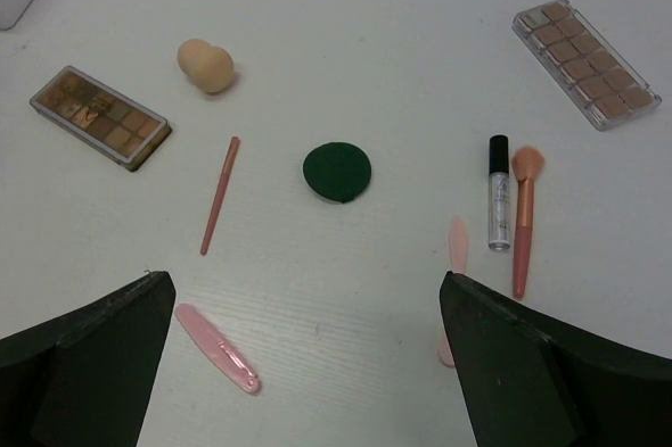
Which side of the black cap at 498,142, left or right from the camera's view, can a gripper come in from sideways with no risk of bumping the brown palette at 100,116? Answer: Right.
If a detector's box for the brown palette landed squarely on the black cap at 498,142, is the box displaced to the left or right of where it belongs? Answer: Right.
